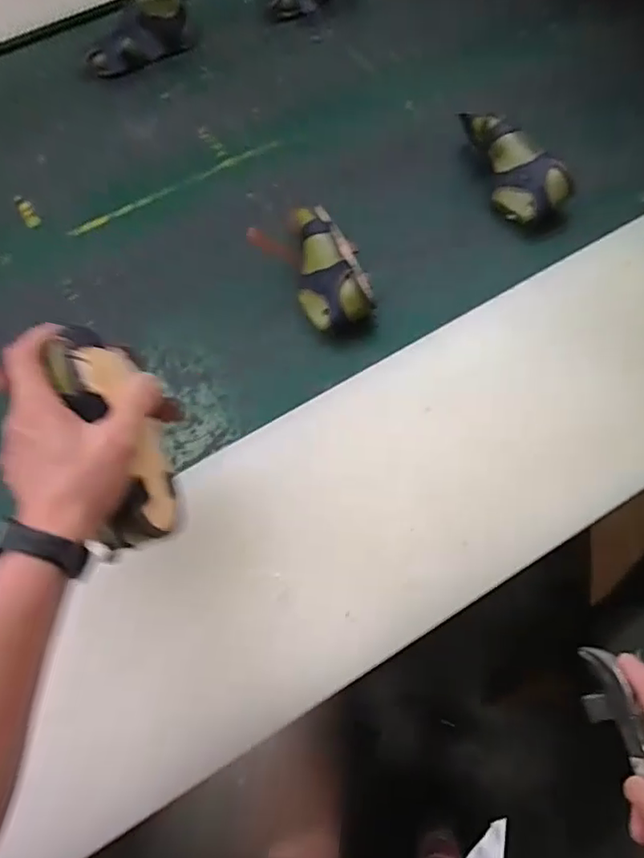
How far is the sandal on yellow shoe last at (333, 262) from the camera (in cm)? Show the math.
Endpoints: (308, 207), (346, 331)
Physical span ≈ 14.3 cm
Apparent span = √((346 − 308)² + (331 − 207)²) = 130 px
Focal length ≈ 560 px
Distance from the camera = focal length × physical span ÷ apparent span = 560 × 14.3 ÷ 130 = 61.6 cm
